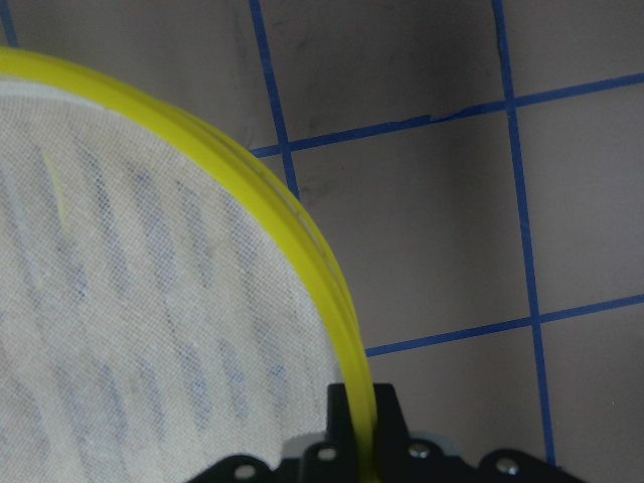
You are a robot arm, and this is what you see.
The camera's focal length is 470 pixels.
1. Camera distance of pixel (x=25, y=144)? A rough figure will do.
14 cm.
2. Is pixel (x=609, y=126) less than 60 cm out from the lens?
Yes.
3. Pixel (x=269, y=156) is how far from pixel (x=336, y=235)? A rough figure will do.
11 cm.
